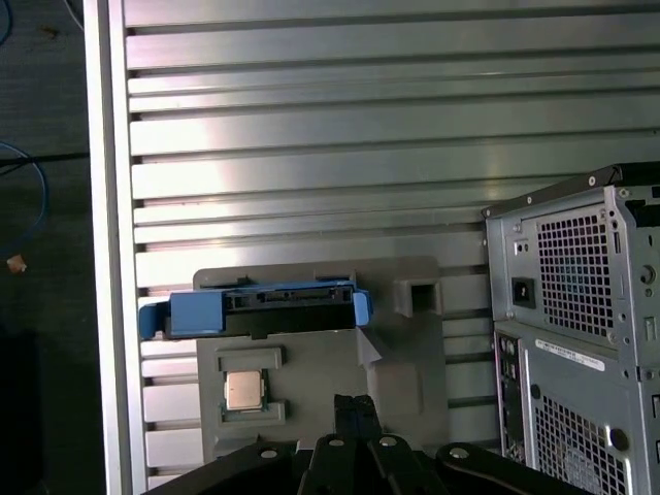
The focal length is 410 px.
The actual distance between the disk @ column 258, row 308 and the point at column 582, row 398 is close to 20 centimeters.
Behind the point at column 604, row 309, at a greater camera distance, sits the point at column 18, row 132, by 92 centimeters.
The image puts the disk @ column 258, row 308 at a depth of 21 centimeters.
